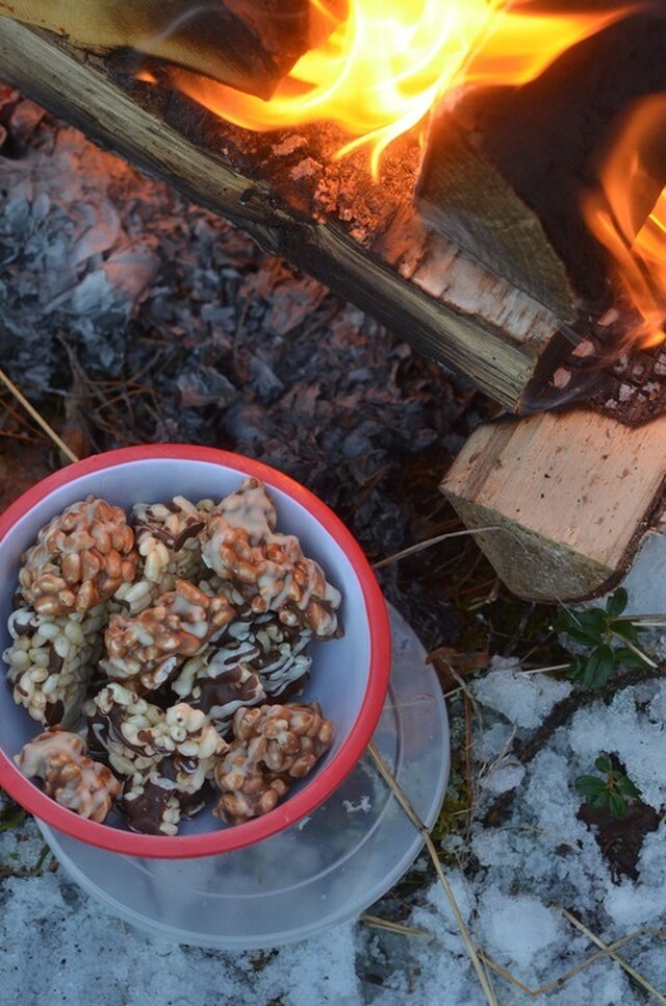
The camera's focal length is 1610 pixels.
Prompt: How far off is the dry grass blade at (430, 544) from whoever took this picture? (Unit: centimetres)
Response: 68.1cm

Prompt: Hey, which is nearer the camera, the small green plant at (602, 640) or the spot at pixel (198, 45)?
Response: the spot at pixel (198, 45)

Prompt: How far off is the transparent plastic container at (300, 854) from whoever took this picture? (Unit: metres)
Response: 0.648m

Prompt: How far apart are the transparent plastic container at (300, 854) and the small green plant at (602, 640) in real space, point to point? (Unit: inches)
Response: 5.9in

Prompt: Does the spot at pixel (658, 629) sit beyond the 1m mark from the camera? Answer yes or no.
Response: no

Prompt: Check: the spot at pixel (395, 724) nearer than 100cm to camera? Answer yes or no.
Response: yes

